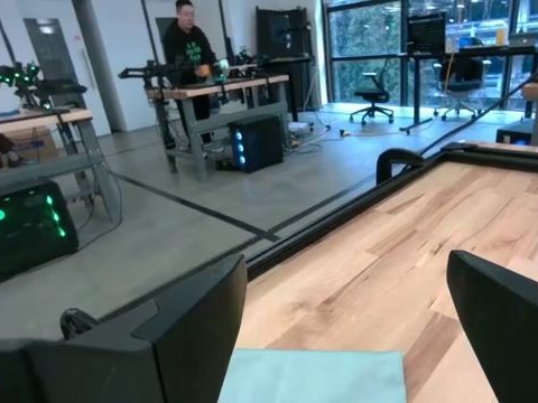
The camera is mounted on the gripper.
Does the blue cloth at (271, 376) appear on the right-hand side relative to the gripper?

No

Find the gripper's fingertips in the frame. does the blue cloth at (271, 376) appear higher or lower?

Lower

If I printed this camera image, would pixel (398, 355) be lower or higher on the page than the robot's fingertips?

Lower

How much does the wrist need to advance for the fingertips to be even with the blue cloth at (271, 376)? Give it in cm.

13.4

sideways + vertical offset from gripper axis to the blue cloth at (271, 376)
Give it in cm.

left by 4.4 / down by 17.9

